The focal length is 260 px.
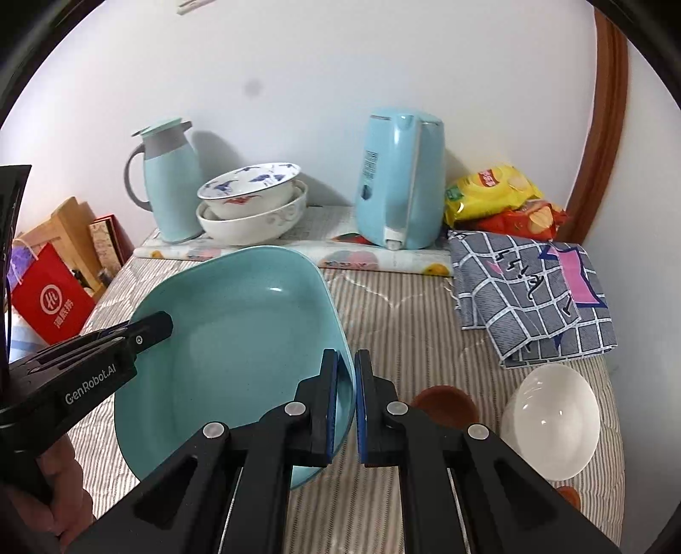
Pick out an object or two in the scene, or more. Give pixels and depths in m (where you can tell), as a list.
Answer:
- white bowl (551, 418): 0.211 m
- red bag (51, 298)
- checked cloth (532, 290): 0.290 m
- brown bowl (447, 403): 0.226 m
- blue kettle (400, 179): 0.270 m

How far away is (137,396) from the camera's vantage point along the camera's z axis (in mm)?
117

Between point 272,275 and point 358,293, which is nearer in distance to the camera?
point 272,275

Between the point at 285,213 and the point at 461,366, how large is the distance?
0.315 m

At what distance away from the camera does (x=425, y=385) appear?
0.849 ft

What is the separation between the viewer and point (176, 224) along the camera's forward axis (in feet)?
1.380

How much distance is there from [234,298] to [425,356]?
21.2 cm

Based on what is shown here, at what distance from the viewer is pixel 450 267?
347 millimetres

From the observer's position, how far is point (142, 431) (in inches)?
4.19

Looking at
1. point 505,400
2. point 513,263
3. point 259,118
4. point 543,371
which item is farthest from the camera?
point 259,118

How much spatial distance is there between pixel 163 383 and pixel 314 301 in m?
0.126

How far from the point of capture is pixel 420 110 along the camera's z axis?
367 mm

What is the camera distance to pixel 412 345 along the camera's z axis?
294 mm

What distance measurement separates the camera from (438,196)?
35.4 centimetres

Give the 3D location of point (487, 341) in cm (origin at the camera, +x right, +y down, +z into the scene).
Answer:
(17.7, 6.3, 29.2)

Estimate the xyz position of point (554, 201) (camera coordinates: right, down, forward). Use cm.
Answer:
(47.4, -20.4, 43.2)

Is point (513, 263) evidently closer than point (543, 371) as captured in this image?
No

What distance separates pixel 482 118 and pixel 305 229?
0.393m
